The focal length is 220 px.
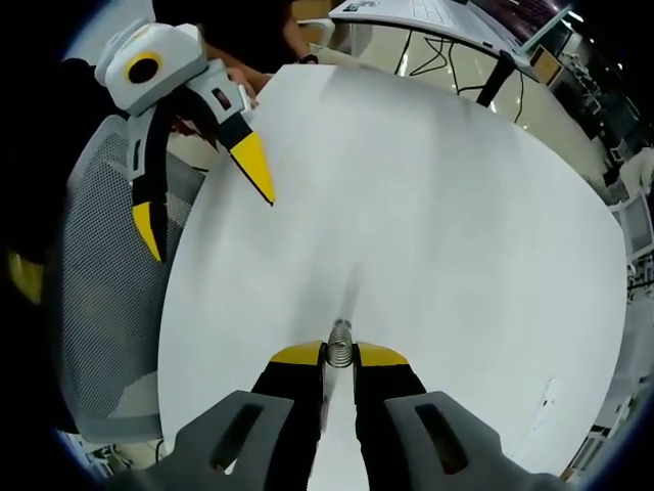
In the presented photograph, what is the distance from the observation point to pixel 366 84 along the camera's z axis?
0.892 feet

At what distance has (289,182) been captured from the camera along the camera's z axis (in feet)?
0.761

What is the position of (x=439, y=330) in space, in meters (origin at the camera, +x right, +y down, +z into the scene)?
(0.106, 0.082, 0.191)

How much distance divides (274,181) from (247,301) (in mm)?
135

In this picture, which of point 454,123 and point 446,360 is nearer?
point 446,360

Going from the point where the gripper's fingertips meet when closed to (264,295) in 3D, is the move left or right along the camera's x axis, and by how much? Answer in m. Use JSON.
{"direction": "left", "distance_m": 0.075}

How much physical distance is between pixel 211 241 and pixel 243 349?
125mm

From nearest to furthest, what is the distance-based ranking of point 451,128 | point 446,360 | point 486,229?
point 446,360 → point 486,229 → point 451,128

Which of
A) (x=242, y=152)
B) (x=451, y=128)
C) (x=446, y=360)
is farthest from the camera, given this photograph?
(x=451, y=128)

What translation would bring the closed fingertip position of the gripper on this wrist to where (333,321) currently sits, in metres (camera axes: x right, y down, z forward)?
(-0.006, 0.006, 0.072)

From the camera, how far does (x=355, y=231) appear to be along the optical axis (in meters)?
0.217

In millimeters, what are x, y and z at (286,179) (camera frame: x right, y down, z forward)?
(-55, -80, 233)

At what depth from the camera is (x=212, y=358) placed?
19.0 centimetres

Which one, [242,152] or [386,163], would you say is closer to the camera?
[242,152]

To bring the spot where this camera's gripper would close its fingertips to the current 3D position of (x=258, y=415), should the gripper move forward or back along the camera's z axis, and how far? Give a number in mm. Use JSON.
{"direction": "back", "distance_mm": 80}

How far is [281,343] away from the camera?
19.4 centimetres

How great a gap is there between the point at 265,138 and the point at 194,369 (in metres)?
0.304

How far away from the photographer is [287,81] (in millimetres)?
281

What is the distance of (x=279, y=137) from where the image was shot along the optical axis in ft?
0.816

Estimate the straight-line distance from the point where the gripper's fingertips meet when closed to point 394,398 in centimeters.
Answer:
7.2

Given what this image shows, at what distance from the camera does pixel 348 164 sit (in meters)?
0.235

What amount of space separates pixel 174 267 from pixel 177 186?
0.338 feet

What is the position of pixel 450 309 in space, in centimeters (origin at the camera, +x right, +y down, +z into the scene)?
(11.9, 6.1, 19.6)

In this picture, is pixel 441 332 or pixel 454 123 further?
pixel 454 123

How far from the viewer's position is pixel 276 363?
0.270ft

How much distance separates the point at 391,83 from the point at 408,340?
375mm

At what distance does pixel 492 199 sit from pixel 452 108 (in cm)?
16.9
